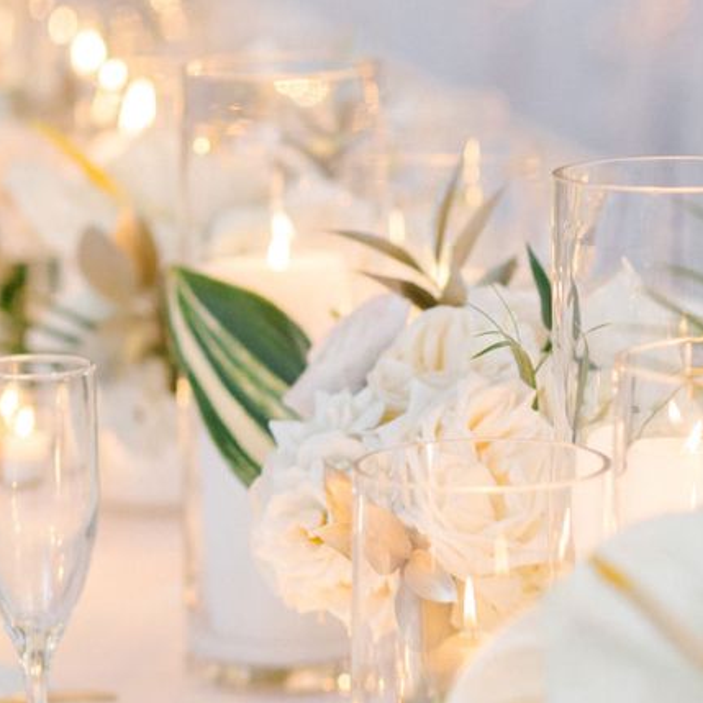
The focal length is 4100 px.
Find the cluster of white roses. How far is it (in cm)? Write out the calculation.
Location: (397, 407)
Endpoints: (269, 577), (523, 292)
Span in the image = sqrt((523 - 269)^2 + (577 - 292)^2) = 382 px
Physical span: about 15.7 cm
Depth = focal length * physical span / span in the image = 4100 * 15.7 / 382 = 168.5 cm
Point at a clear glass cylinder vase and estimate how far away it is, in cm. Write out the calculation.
Location: (305, 277)
Endpoints: (241, 684), (279, 54)
Span in the image = sqrt((279 - 241)^2 + (684 - 54)^2) = 631 px
Physical span: about 31.1 cm
Depth = focal length * physical span / span in the image = 4100 * 31.1 / 631 = 202.1 cm
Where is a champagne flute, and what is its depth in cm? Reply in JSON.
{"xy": [35, 561], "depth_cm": 166.6}
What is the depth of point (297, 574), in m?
1.682
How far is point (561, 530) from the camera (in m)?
1.492
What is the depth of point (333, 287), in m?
1.938
